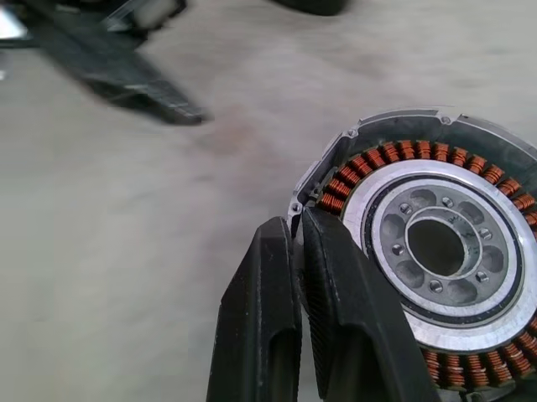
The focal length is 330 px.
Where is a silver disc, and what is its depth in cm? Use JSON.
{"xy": [436, 252], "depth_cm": 9.8}
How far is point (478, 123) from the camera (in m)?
0.111
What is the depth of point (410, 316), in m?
0.087
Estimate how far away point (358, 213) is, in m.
0.100
